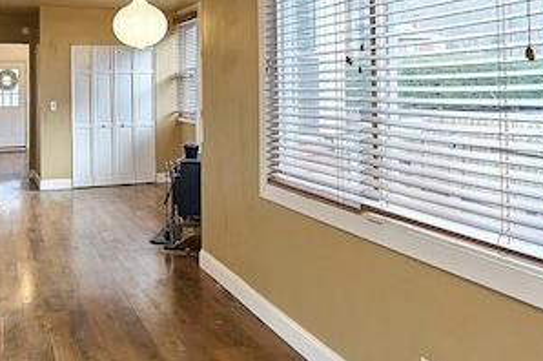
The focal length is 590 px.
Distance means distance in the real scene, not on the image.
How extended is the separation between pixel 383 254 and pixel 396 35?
858mm

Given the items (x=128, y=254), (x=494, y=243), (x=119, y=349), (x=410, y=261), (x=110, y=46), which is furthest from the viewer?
(x=110, y=46)

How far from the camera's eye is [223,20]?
12.8ft

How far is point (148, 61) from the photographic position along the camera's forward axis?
8.09m

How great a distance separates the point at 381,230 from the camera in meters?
2.44

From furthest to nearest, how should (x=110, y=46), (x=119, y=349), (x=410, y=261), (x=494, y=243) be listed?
(x=110, y=46), (x=119, y=349), (x=410, y=261), (x=494, y=243)

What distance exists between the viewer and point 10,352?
2.91m

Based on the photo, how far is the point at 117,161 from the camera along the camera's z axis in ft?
26.4

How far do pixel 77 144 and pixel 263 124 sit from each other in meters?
5.05

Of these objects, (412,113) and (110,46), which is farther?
(110,46)

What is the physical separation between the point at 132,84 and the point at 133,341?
217 inches

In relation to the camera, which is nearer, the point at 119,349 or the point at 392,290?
the point at 392,290

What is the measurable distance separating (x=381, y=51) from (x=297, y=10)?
2.54ft

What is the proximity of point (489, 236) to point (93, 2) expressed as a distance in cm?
631

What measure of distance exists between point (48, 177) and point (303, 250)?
5.58 metres

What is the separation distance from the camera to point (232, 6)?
3753 millimetres

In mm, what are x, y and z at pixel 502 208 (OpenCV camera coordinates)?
(682, 78, 1915)

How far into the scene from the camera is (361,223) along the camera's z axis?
256cm

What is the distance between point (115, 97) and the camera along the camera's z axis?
7.92m

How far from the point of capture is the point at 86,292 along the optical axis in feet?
12.6

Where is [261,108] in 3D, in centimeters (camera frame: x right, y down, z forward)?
(-7, -42, 344)

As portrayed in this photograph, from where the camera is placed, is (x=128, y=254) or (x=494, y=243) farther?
(x=128, y=254)

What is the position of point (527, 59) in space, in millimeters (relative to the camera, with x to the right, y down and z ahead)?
(728, -357, 1811)
